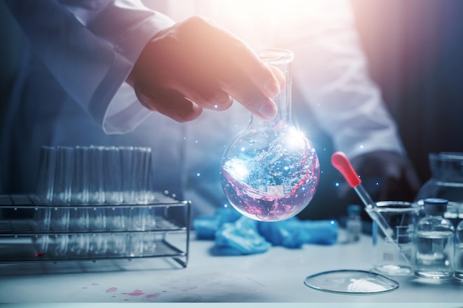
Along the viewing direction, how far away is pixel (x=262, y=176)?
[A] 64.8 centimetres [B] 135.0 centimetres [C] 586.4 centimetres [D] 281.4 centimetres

[A] 64.8 centimetres

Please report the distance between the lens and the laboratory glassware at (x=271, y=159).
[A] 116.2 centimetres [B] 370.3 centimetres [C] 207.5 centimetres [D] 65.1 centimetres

[D] 65.1 centimetres

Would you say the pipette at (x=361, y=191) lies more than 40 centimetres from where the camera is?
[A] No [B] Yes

[B] Yes

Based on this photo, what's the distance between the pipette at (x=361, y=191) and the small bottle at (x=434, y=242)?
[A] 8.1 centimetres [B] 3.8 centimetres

[A] 8.1 centimetres

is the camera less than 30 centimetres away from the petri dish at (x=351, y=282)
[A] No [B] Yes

[A] No

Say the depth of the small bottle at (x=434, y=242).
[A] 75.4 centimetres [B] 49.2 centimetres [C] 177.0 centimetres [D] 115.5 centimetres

[A] 75.4 centimetres

